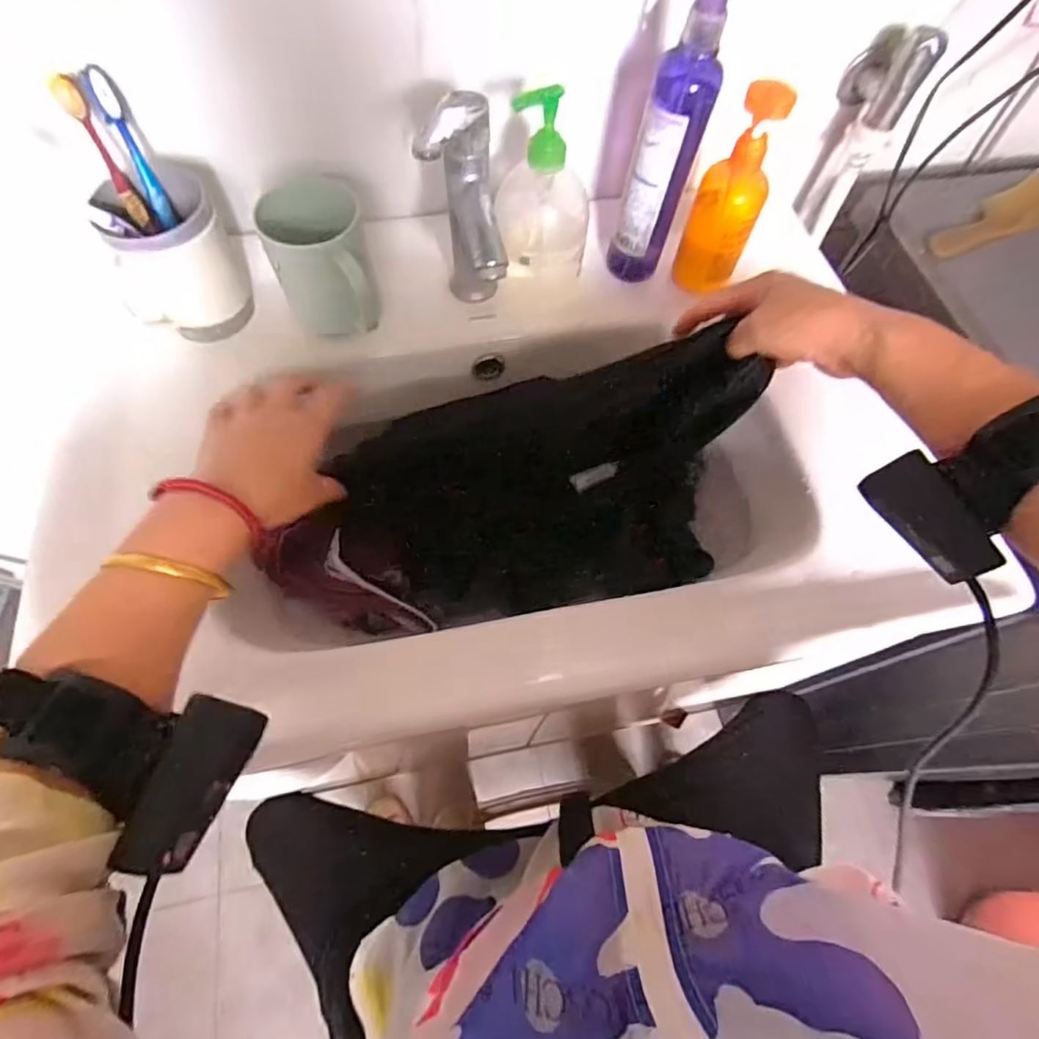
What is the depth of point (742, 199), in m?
0.443
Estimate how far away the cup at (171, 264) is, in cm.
46.9
